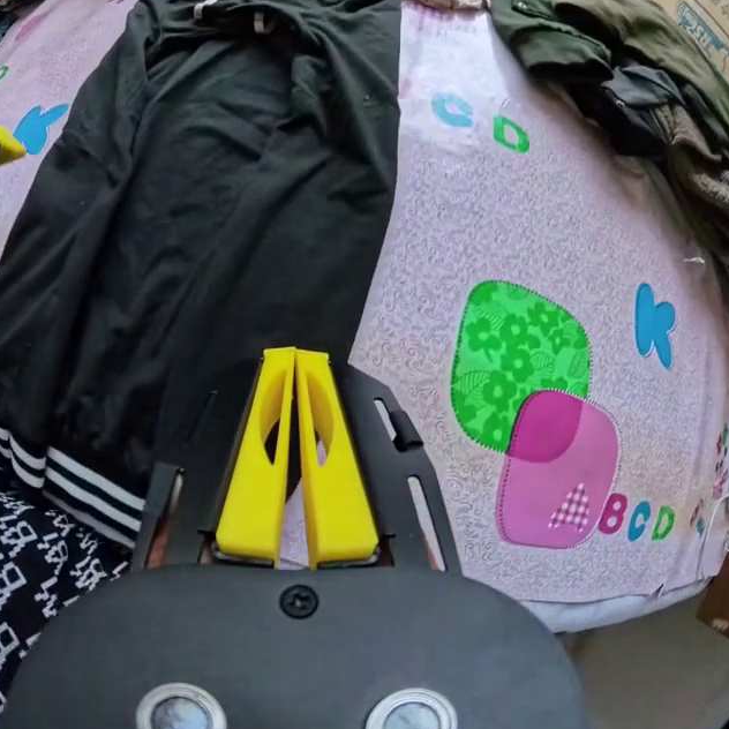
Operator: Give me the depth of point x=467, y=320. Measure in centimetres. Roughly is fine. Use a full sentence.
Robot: From the viewpoint of this photo, point x=467, y=320 is 25 centimetres away.
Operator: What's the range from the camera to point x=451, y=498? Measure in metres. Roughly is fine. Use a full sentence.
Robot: The camera is separated from point x=451, y=498 by 0.24 metres.
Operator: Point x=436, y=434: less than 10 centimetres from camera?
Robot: No.
